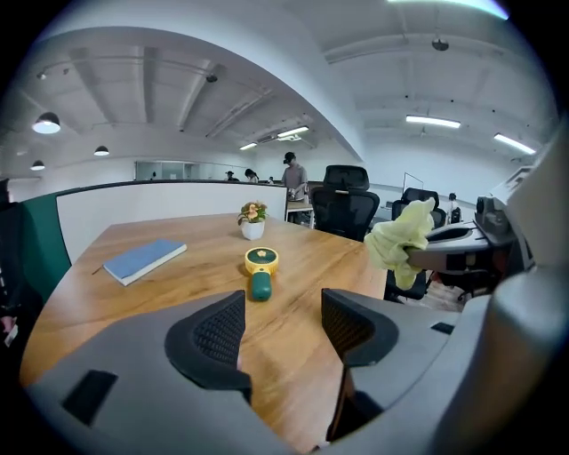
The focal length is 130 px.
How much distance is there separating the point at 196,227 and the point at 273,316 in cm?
57.0

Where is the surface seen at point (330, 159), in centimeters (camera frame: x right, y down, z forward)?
(162.5, -237.9, 433.3)

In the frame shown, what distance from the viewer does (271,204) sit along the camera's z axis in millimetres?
1303

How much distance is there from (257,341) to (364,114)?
188.15 inches

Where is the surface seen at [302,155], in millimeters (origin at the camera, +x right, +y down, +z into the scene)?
(729, -2829, 4914)

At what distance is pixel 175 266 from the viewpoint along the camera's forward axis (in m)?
0.280

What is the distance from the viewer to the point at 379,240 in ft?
0.496

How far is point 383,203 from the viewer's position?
141.71 inches

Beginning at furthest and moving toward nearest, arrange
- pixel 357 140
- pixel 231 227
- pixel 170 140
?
pixel 170 140
pixel 357 140
pixel 231 227

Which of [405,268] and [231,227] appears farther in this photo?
[231,227]

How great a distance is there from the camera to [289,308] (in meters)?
0.217

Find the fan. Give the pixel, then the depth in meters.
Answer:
(261,270), 0.277 meters

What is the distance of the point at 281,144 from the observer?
524.0 centimetres

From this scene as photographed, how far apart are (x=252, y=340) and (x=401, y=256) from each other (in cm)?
22.4

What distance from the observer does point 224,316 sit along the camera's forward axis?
6.4cm

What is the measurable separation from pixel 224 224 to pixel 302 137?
16.358 feet

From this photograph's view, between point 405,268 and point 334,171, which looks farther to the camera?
point 334,171

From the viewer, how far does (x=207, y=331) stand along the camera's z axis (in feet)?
0.164
